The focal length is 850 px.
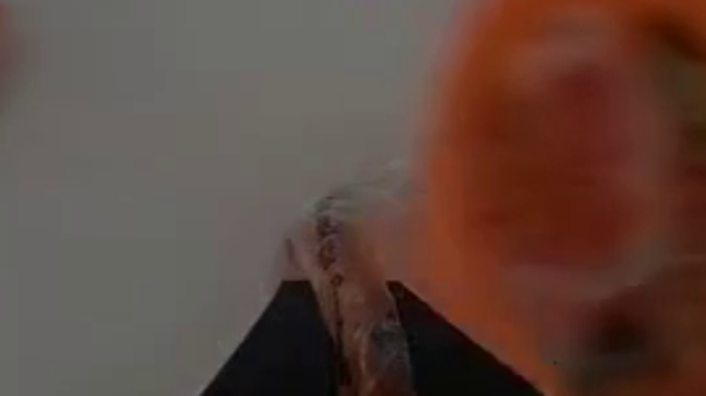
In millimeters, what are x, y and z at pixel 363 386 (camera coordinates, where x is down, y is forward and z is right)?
(20, 91, 1)

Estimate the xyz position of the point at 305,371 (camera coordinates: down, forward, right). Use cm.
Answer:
(1.6, 7.9, -0.5)

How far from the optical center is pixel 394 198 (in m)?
0.297

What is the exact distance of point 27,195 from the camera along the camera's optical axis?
0.269 meters

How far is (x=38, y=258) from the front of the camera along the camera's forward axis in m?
0.264

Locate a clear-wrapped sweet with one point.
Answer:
[358, 347]

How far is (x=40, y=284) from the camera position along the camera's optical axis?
0.262m

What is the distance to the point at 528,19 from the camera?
213mm

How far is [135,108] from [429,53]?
11.2 centimetres

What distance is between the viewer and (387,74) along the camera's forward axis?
1.038ft

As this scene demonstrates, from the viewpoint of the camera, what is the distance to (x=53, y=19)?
0.289 meters

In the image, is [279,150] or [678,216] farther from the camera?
[279,150]

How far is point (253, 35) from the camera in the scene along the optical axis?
30.7 centimetres

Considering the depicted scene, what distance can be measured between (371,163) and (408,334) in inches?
8.51

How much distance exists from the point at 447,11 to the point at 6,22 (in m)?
0.163

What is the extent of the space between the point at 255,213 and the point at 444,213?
11.9 centimetres

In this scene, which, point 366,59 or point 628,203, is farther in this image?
point 366,59

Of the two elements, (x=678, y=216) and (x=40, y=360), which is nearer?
(x=678, y=216)
